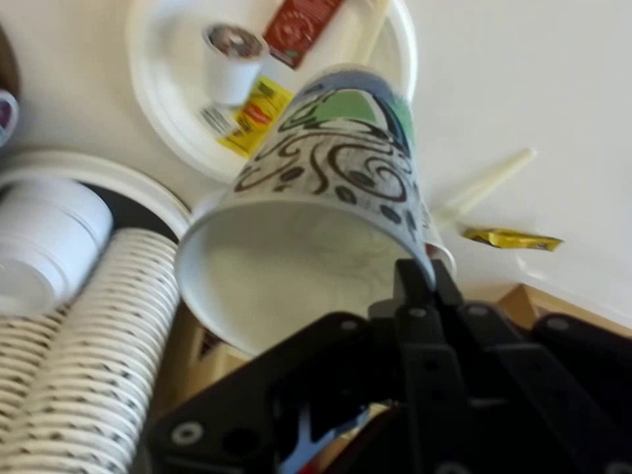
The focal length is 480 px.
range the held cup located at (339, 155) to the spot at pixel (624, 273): 57.3 cm.
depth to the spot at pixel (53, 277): 41.3 cm.
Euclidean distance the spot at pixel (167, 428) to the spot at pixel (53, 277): 37.9 cm.
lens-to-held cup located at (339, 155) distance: 15.3 cm.
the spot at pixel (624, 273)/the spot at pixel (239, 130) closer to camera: The spot at pixel (239, 130).
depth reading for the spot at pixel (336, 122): 17.2 cm.
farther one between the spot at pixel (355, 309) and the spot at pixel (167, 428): The spot at pixel (355, 309).
